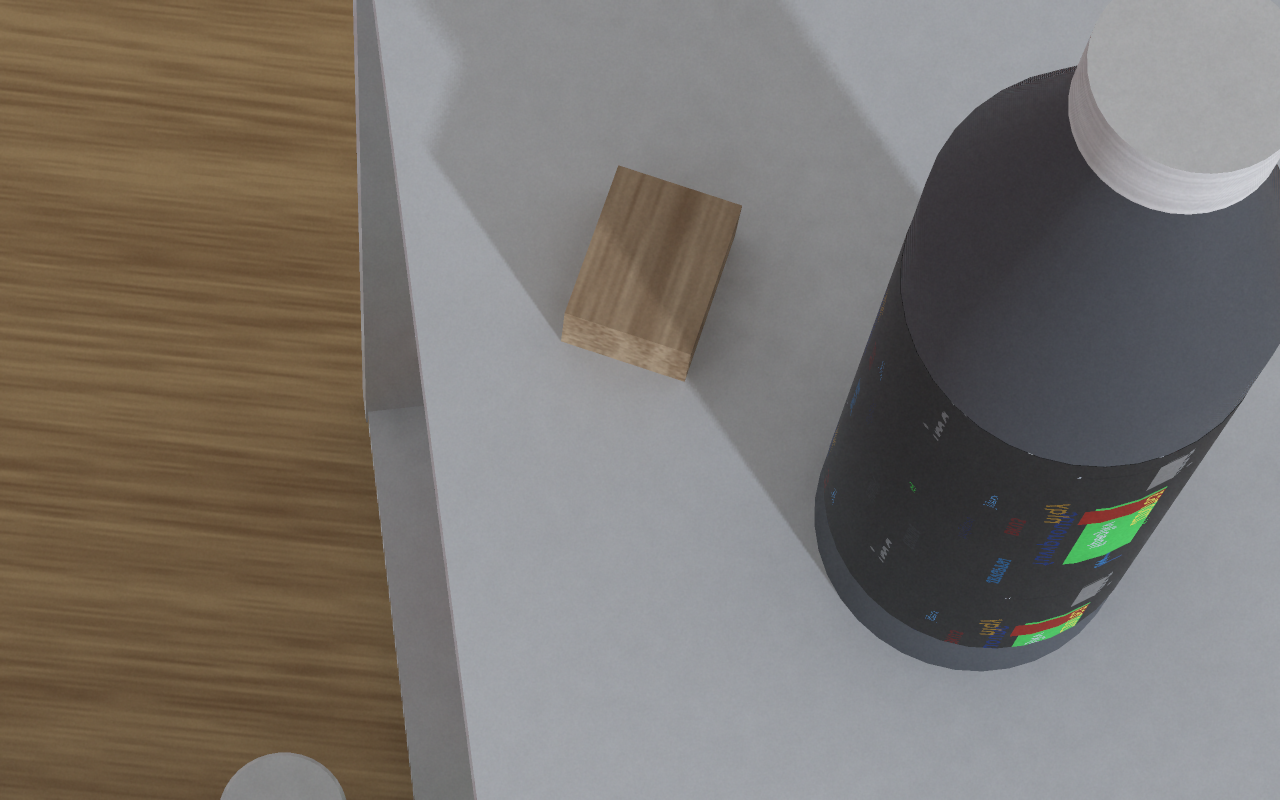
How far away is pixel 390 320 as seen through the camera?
87.7 cm

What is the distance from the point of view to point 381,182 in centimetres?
79.4

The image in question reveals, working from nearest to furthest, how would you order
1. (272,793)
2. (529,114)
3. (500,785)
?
(500,785), (529,114), (272,793)

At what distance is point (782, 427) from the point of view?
1.997 ft

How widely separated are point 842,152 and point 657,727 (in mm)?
120

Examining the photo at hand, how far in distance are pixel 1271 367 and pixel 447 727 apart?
0.350m

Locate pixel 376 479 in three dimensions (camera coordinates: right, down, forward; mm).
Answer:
(-75, 23, 932)

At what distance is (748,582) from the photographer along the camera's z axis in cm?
59.7

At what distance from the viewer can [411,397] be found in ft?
3.063

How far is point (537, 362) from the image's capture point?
2.001ft

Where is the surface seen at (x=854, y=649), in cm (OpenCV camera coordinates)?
(3.9, 4.5, 59.4)

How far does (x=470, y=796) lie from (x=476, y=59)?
1.057 feet

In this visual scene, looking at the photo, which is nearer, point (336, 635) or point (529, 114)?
point (529, 114)

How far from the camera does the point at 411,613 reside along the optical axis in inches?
36.17

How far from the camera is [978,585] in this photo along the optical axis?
549 millimetres

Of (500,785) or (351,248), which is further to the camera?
(351,248)

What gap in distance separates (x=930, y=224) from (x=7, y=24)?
56.3cm
